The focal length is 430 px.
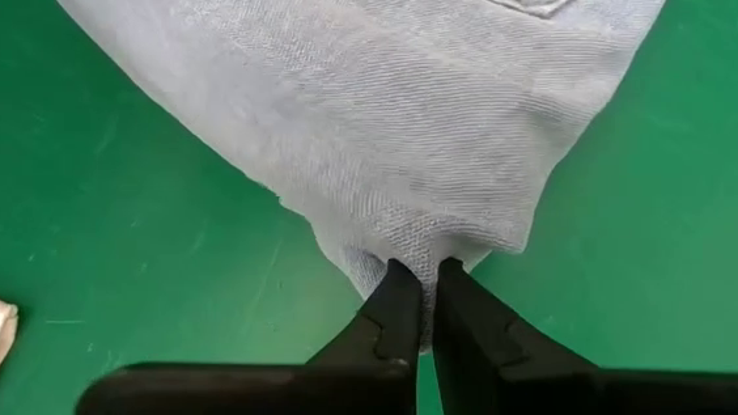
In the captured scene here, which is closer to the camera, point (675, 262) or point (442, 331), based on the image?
point (442, 331)

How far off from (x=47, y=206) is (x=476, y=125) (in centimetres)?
19.1

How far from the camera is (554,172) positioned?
168 millimetres

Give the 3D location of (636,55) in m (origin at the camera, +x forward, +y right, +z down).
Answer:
(0.177, 0.113, -0.064)

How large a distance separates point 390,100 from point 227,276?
0.100m

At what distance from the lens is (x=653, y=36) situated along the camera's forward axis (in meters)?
0.179

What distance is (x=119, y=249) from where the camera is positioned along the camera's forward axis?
18.2cm

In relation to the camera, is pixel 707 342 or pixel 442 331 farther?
pixel 707 342

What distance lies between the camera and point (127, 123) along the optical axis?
198 mm

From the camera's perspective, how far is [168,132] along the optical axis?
0.637 ft

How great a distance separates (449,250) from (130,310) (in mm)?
139

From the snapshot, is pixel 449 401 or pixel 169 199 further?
pixel 169 199

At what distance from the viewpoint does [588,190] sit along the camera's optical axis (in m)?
0.165

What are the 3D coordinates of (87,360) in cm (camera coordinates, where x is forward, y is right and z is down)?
(17.1, -11.5, 6.2)

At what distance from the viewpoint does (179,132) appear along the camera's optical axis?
19.3 cm

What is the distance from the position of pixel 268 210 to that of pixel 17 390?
12.5 cm

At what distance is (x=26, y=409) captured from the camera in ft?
0.555

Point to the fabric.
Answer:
(381, 122)
